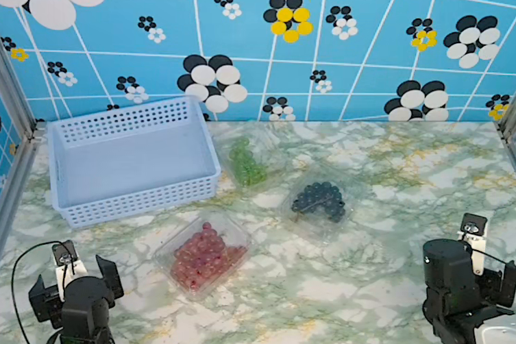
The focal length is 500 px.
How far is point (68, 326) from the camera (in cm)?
67.6
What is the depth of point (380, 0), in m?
1.017
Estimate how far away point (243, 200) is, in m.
1.094
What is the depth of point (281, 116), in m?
1.263
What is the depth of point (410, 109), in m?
1.243
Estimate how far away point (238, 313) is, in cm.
93.2
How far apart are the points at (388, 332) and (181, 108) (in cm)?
66.0
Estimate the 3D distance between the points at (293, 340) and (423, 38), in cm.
68.9
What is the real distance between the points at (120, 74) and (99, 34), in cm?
11.2
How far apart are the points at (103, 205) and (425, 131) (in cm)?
77.6
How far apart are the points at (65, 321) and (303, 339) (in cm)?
42.7
